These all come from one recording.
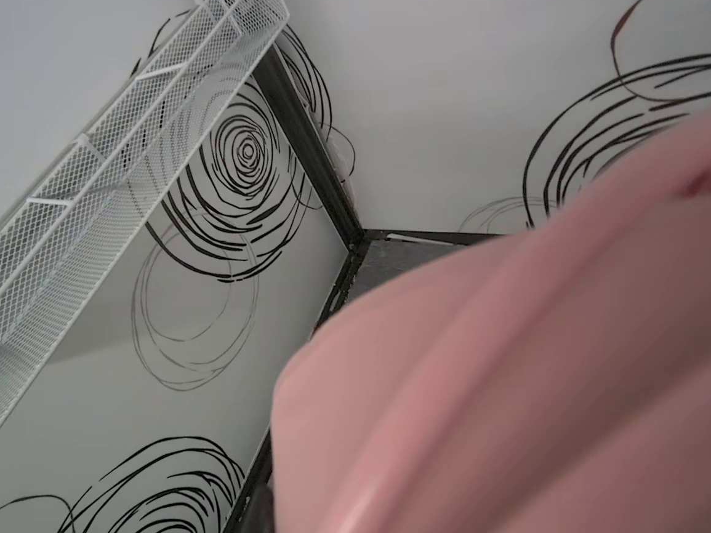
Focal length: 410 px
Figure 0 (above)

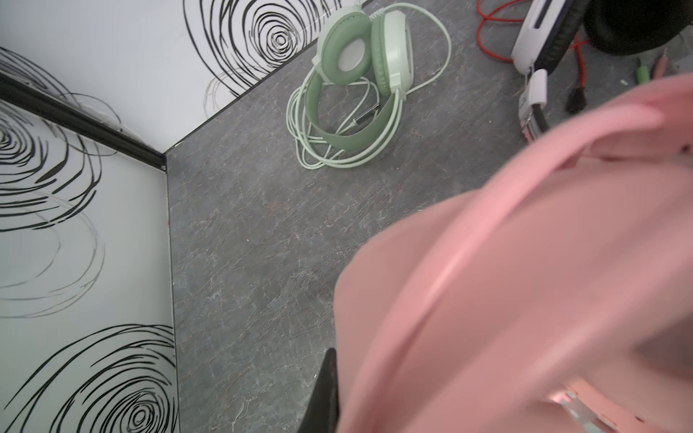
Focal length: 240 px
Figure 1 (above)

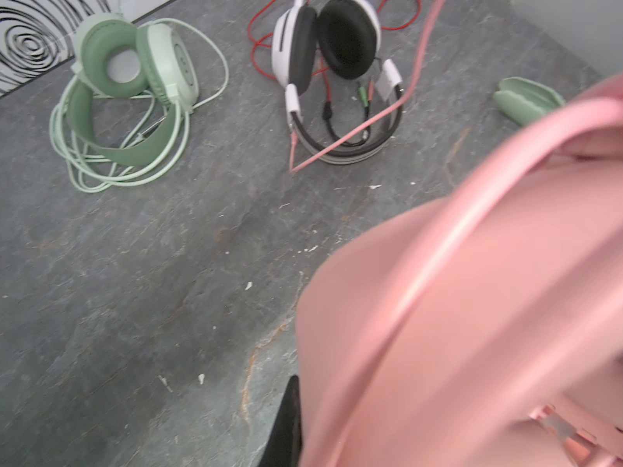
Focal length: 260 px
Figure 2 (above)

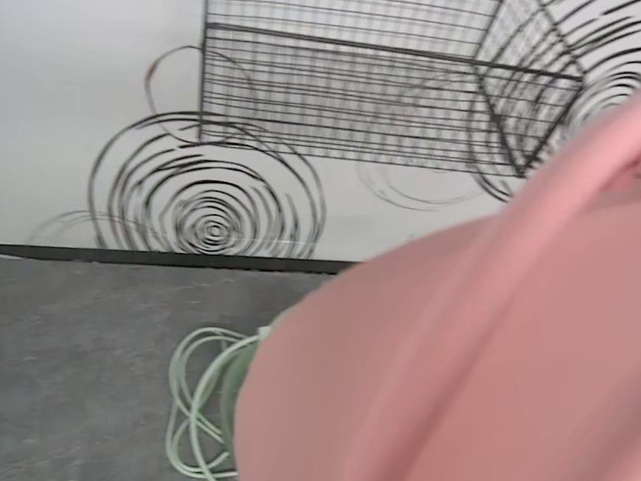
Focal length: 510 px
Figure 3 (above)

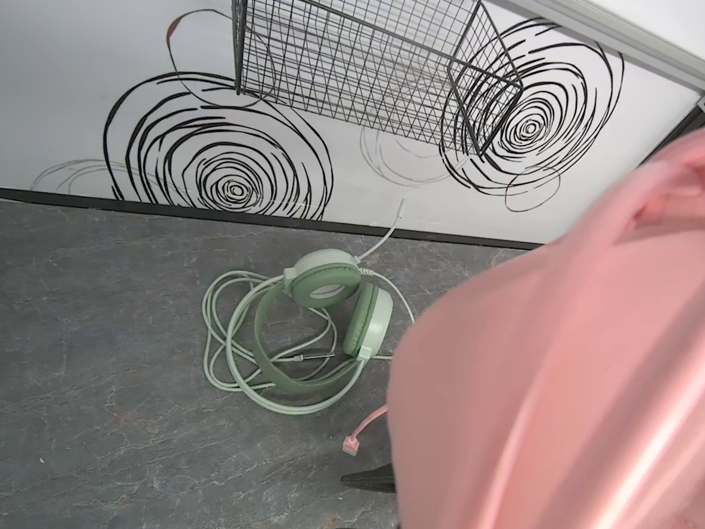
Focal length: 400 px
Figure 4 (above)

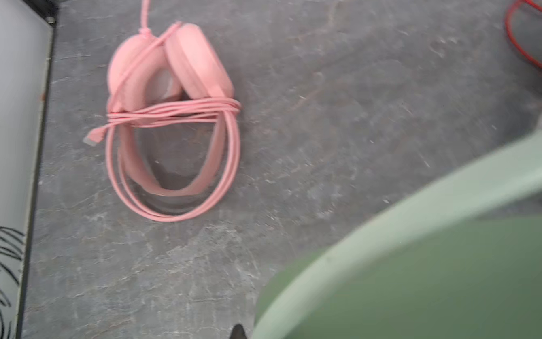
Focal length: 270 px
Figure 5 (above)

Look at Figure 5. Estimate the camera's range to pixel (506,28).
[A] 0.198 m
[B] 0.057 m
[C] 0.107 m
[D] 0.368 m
[D]
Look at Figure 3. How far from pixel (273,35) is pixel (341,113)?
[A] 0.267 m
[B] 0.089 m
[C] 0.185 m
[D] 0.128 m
[D]
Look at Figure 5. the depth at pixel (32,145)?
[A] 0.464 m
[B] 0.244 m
[A]
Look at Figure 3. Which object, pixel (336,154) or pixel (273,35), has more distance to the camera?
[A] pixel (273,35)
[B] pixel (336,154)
[B]
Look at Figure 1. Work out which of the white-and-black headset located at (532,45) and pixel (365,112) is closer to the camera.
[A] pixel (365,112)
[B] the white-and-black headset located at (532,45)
[B]
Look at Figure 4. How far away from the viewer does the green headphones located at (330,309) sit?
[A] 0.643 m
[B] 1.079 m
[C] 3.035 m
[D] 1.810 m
[A]
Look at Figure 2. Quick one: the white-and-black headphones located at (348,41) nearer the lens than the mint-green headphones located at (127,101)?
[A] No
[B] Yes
[B]
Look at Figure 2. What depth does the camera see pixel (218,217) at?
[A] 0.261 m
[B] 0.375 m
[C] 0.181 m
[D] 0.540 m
[B]
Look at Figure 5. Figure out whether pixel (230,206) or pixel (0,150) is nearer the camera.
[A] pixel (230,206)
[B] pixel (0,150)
[A]
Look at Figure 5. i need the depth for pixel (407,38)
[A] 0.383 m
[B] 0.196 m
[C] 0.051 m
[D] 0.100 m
[A]
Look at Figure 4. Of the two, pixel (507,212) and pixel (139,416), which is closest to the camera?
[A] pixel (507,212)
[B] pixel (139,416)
[B]
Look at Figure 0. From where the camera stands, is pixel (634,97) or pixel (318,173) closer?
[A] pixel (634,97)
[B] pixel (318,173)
[A]
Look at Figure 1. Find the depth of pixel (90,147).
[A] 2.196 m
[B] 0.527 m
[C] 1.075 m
[B]
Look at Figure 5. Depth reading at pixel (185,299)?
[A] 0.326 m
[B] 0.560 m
[A]
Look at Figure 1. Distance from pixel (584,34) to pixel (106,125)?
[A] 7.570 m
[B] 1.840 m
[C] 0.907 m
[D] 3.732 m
[C]
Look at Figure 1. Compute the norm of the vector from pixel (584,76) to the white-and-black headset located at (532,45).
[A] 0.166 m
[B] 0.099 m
[B]
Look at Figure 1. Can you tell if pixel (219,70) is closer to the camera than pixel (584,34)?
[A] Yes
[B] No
[B]
